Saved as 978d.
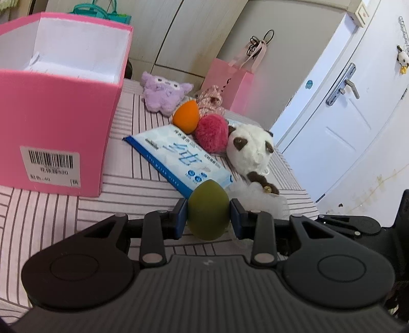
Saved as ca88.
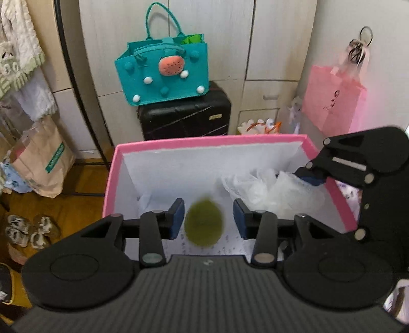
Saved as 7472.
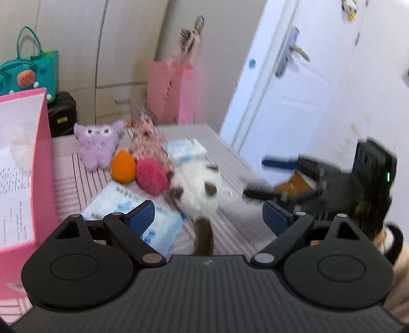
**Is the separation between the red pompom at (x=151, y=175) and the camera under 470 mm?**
Yep

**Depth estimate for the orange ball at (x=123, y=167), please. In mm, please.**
251

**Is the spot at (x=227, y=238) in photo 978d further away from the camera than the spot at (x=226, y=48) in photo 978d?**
Nope

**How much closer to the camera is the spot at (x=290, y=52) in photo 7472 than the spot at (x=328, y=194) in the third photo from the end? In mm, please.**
691

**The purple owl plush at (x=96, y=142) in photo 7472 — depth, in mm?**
276

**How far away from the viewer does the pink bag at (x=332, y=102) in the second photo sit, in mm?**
635

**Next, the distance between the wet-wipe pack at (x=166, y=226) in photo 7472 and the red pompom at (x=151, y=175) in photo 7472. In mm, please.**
72

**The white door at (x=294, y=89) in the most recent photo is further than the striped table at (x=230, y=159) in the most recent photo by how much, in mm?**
364

